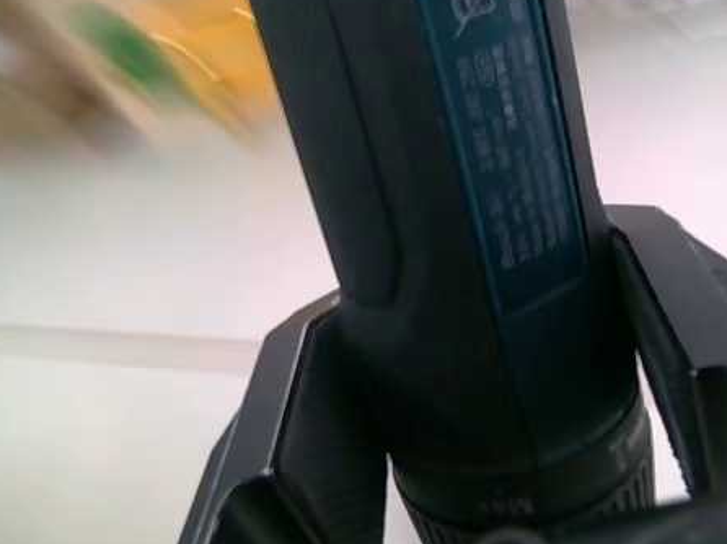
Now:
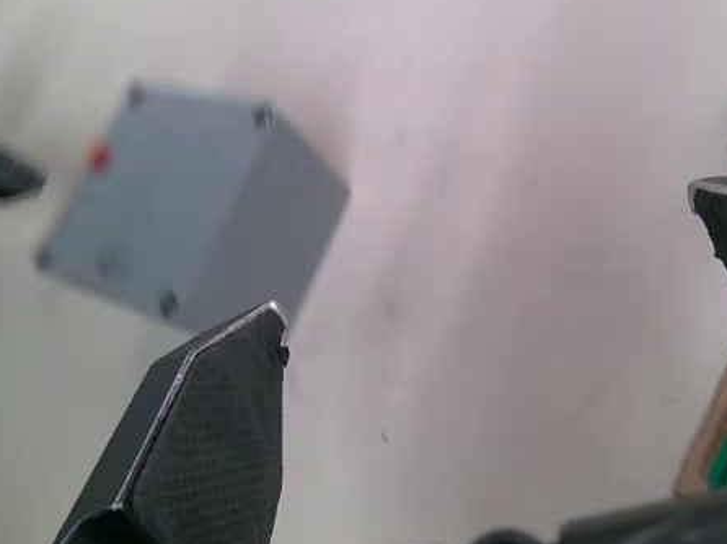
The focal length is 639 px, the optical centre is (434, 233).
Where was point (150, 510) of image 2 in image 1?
on the gripper
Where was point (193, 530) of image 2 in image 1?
on the gripper
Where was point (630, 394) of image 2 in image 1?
out of view
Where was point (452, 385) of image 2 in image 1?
out of view
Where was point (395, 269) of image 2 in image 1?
out of view
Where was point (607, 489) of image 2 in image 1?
out of view
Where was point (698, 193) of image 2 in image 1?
on the gripper
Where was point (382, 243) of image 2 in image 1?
out of view
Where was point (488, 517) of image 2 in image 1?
out of view
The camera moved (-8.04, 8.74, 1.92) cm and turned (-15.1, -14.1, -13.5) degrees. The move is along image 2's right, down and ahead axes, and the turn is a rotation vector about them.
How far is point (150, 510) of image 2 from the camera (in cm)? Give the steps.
In image 1: it moves with the camera, so can't triangulate
Depth ≈ 6.5 cm
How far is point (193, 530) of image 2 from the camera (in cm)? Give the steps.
In image 1: it moves with the camera, so can't triangulate
Depth ≈ 6.9 cm
